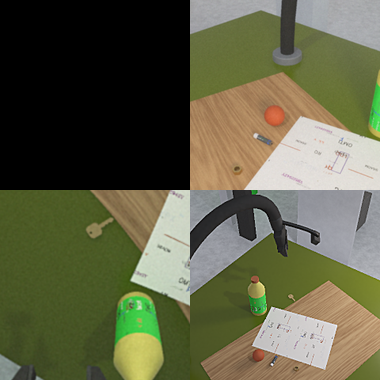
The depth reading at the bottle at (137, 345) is 27 centimeters.
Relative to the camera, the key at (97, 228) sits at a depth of 35 centimeters.
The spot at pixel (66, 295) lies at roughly 41 centimeters from the camera.
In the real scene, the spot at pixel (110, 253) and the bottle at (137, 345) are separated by 16 centimeters, point to point.
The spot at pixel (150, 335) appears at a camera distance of 29 centimeters.
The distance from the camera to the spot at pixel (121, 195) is 32 centimeters.
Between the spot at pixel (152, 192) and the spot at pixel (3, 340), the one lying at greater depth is the spot at pixel (3, 340).
